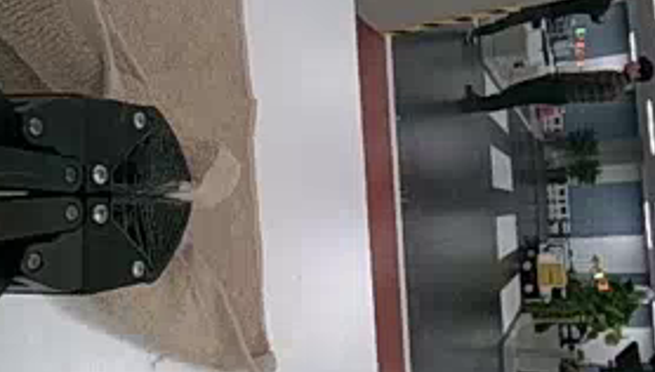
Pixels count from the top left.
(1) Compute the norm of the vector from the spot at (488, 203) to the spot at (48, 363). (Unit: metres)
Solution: 6.156
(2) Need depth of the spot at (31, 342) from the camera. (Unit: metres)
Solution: 0.239
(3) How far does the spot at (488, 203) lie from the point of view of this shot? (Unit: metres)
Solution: 6.038
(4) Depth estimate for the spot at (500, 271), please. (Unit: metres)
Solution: 6.362
